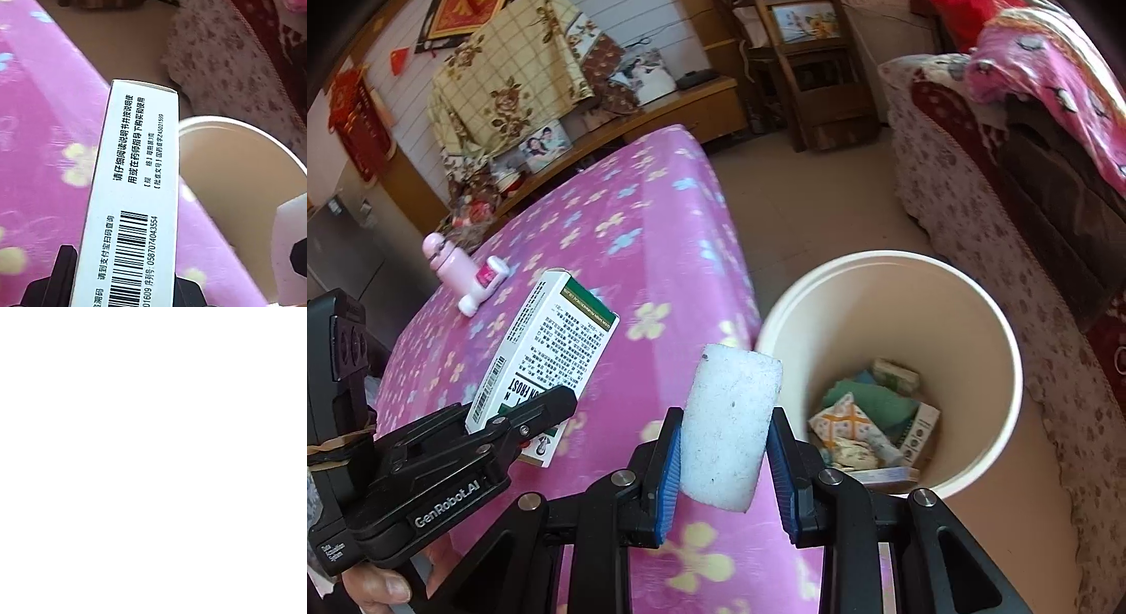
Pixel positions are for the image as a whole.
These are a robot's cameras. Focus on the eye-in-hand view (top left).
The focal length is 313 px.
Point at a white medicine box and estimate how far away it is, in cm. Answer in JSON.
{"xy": [127, 225], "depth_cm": 8.6}
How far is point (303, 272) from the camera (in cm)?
12.5
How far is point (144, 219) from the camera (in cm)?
8.7
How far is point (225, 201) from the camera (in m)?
0.511
